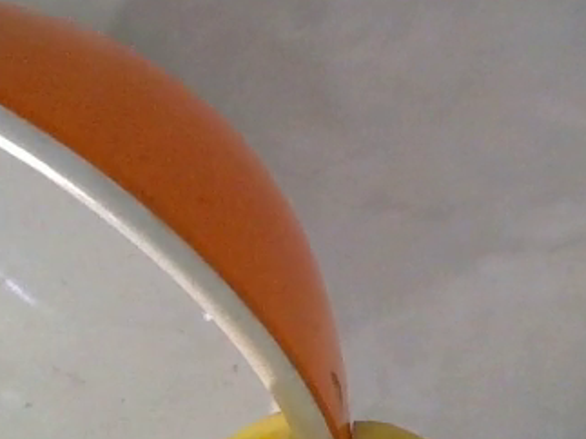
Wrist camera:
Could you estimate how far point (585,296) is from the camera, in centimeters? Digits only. 29.1
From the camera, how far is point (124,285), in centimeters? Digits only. 12.6
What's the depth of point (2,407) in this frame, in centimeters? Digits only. 13.9
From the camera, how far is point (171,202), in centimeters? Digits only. 7.3
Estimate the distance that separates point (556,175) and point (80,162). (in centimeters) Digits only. 24.1
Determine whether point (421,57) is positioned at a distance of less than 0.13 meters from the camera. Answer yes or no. no
